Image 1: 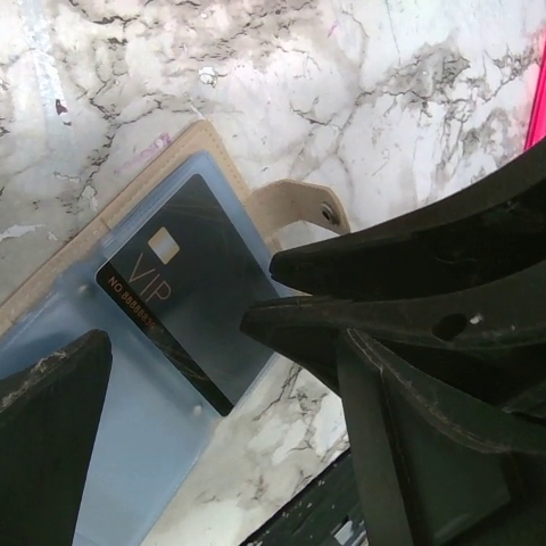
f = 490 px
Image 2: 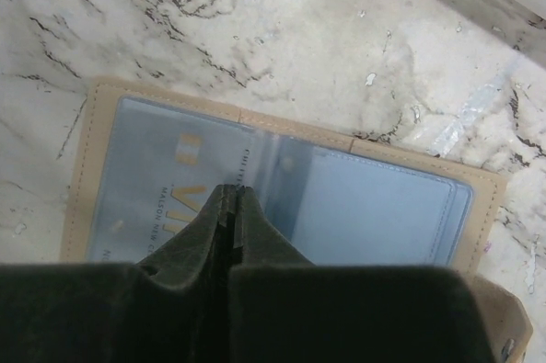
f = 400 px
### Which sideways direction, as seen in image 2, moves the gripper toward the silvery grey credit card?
right

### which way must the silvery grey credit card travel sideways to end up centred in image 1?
right

